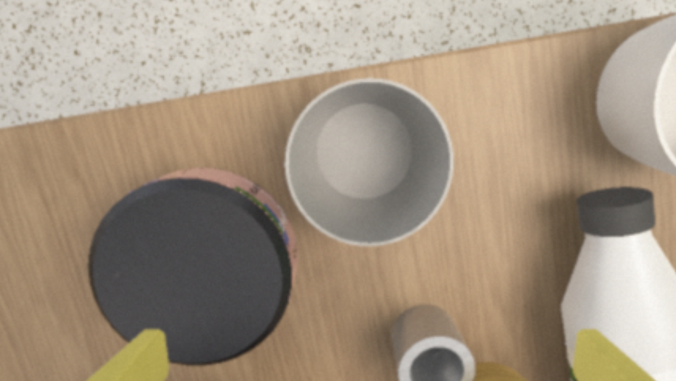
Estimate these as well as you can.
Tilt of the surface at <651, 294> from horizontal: 23°
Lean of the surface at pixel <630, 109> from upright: 3°
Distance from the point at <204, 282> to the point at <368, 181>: 0.085 m
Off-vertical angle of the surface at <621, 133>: 6°
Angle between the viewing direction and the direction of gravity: 11°
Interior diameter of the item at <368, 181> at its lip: 0.061 m
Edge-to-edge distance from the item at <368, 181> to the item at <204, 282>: 0.016 m
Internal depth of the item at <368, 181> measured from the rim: 0.042 m
